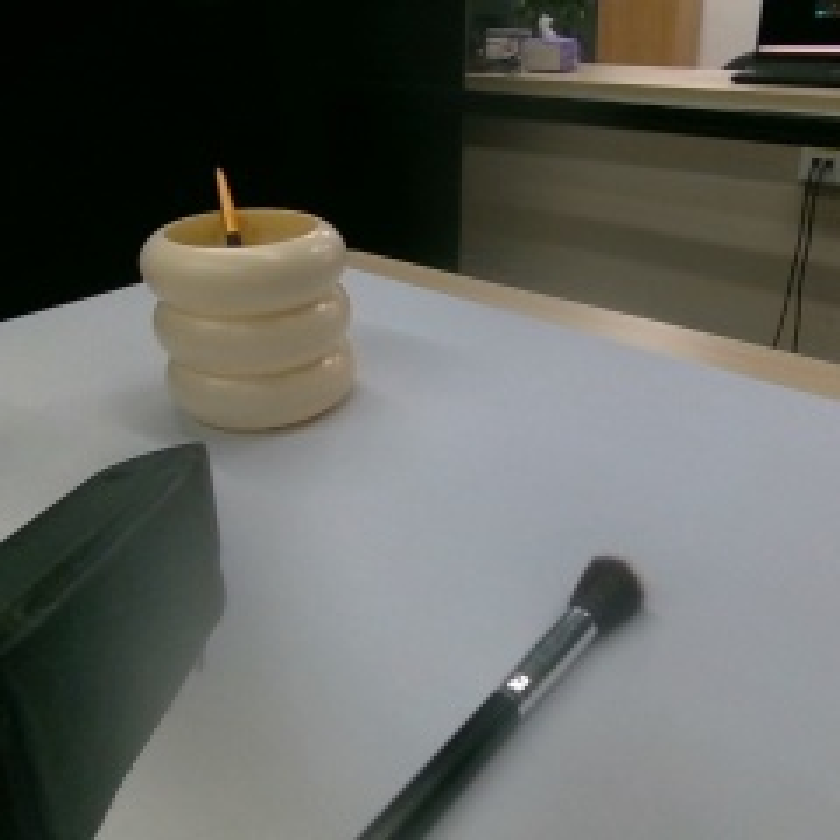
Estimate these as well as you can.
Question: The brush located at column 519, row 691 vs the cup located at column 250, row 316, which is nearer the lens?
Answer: the brush

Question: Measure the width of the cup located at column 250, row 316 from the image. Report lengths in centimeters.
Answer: 9.8 cm

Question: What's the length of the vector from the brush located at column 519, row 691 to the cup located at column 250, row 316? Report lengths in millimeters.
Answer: 230 mm

